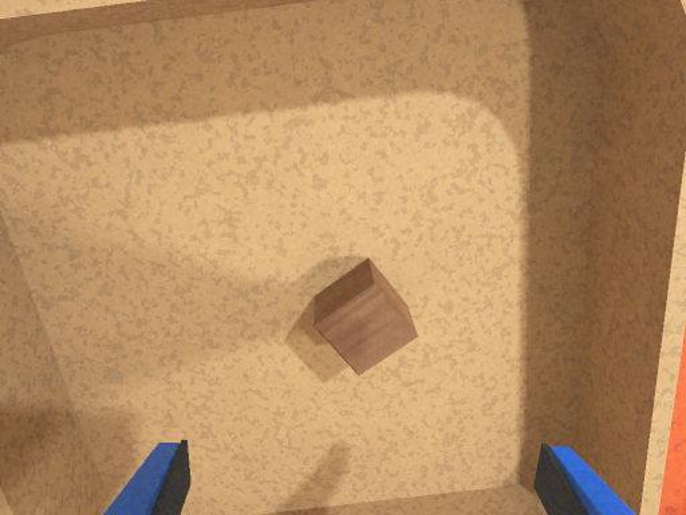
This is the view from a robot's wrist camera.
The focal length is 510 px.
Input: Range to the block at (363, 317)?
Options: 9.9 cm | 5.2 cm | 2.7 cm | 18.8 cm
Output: 18.8 cm
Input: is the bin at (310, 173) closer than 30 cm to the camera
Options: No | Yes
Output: Yes
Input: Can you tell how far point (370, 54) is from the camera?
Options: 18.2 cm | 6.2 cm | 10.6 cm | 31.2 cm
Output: 18.2 cm
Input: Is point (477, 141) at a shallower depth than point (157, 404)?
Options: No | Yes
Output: Yes
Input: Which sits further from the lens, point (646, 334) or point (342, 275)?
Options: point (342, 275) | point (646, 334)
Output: point (342, 275)
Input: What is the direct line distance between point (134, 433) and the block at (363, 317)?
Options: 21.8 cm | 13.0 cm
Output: 13.0 cm
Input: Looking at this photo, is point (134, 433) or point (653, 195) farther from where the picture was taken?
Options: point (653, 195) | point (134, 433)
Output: point (134, 433)
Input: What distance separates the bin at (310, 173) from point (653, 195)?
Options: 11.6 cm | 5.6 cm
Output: 11.6 cm
